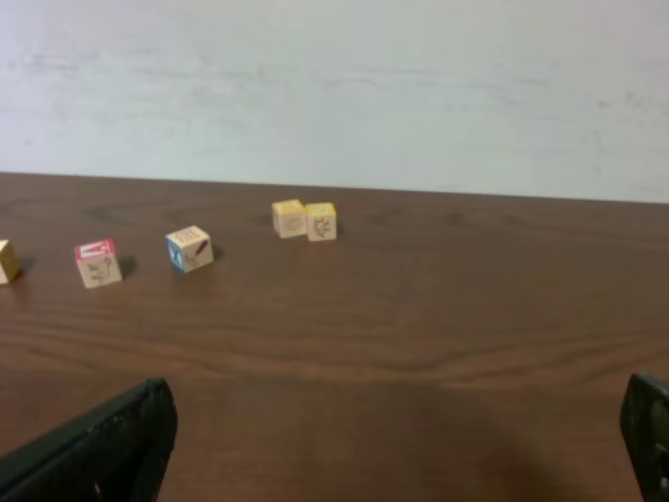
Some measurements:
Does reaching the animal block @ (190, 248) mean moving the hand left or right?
Should be left.

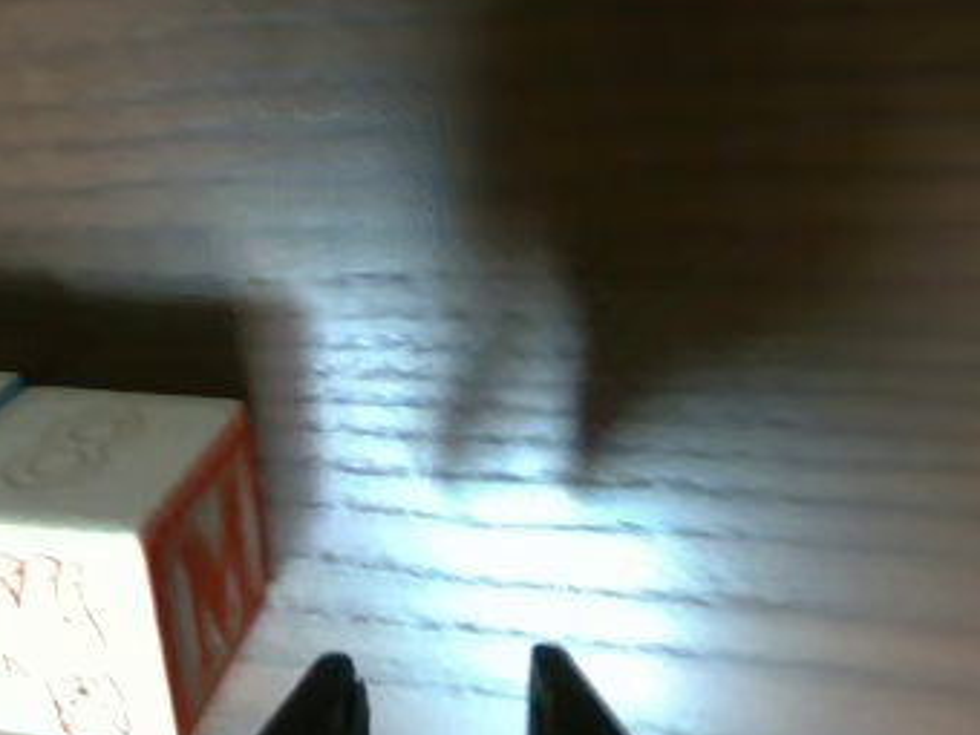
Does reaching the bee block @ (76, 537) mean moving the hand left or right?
Should be left.

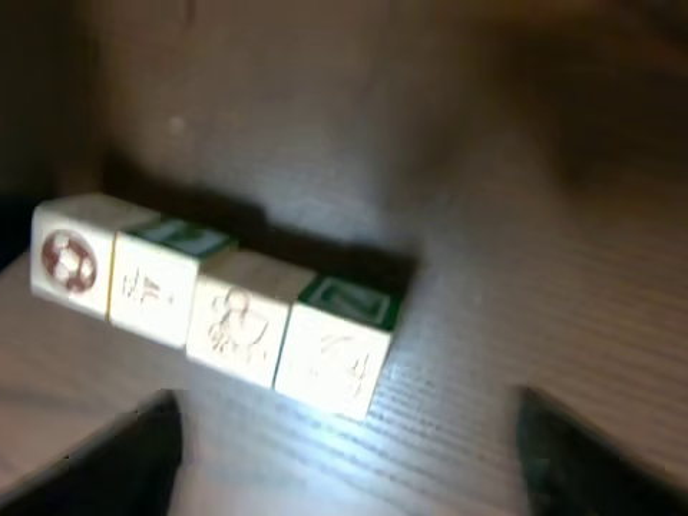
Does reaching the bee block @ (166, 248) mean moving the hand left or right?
Should be left.

